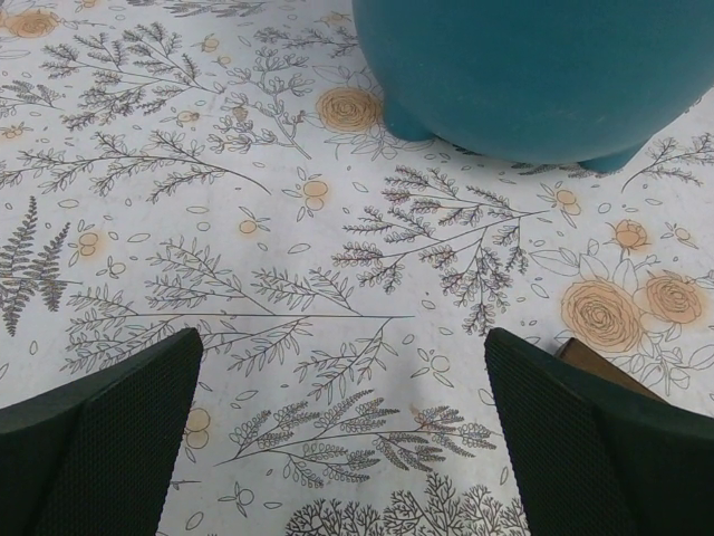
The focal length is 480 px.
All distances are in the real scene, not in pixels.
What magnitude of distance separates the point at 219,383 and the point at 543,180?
20.4cm

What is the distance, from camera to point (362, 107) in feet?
0.963

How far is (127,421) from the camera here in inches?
3.92

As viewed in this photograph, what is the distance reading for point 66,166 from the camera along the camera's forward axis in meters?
0.257

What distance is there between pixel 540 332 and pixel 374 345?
0.258 ft

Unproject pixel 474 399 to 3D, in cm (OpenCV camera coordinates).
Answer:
(5.1, 5.6, 20.6)

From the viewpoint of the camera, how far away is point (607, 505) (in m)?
0.082

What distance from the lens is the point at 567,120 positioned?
216 millimetres

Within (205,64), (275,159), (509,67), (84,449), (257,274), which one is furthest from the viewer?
(205,64)

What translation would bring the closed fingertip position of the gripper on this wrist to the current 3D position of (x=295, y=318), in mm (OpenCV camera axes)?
(-25, 3, 71)

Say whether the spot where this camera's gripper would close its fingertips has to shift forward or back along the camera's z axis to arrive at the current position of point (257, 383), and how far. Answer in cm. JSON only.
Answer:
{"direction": "forward", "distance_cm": 5.5}

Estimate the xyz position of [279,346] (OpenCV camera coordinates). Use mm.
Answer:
(-35, 35, 213)

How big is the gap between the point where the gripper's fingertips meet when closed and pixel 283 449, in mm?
72

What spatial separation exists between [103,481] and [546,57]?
0.201 m

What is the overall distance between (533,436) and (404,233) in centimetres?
14.7

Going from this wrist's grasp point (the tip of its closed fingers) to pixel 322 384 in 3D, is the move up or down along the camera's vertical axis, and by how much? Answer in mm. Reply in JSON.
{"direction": "down", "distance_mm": 30}

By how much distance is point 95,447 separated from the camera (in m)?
0.087

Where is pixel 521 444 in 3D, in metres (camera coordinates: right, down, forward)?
(0.042, 0.045, 0.121)

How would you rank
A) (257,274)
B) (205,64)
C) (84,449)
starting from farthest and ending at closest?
(205,64) → (257,274) → (84,449)

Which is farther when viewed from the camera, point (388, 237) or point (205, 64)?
point (205, 64)

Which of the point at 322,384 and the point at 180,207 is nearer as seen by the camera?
the point at 322,384

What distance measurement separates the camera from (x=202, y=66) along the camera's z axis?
30.5 centimetres

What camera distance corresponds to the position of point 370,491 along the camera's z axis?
185 mm

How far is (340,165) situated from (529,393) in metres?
0.184

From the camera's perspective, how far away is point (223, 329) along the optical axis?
215mm

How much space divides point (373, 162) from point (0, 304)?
19.6 centimetres

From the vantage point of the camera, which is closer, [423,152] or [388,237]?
[388,237]
